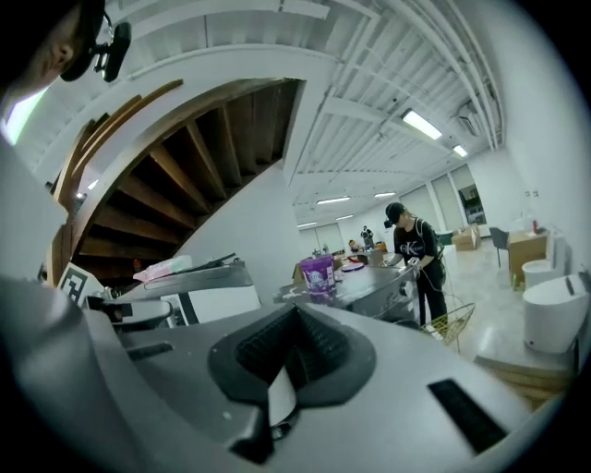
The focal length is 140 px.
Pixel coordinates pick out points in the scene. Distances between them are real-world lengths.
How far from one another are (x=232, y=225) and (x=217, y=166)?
2.410 feet

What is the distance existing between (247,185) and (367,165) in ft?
9.047

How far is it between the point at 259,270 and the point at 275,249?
1.106 feet

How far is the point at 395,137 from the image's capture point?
191.4 centimetres

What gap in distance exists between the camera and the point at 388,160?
270.4cm

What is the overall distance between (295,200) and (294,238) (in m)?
2.426

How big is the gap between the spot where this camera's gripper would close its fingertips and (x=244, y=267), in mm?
617

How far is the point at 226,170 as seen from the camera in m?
1.370

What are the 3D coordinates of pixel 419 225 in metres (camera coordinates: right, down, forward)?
(1.065, -0.071, 0.960)

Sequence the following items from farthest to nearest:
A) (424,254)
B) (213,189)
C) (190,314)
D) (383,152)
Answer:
(383,152), (213,189), (424,254), (190,314)

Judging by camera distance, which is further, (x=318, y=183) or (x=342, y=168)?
(x=318, y=183)

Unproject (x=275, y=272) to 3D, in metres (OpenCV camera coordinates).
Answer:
(-0.261, 0.502, 1.743)

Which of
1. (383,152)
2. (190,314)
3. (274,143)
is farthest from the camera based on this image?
(383,152)

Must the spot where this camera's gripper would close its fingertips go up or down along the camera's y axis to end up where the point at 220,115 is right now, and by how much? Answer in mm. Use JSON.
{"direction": "up", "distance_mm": 890}

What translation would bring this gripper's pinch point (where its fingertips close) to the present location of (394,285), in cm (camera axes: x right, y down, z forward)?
(41.1, 15.9, 37.1)

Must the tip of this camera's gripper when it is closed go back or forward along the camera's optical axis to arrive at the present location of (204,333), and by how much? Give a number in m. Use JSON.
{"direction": "back", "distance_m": 0.056}

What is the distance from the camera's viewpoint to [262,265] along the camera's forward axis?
1.713m

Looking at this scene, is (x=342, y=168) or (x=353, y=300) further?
(x=342, y=168)

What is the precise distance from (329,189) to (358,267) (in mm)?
3360

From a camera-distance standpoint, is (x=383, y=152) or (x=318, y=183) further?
(x=318, y=183)

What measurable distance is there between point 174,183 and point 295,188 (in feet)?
9.286

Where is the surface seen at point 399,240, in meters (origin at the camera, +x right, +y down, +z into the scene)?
(1.010, 0.064, 1.173)

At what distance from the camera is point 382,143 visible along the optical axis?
6.927ft

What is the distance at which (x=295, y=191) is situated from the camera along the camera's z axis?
3.544 metres

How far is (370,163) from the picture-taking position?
2819 millimetres

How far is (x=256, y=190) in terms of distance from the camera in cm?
184.5

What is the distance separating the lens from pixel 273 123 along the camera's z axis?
1222 millimetres
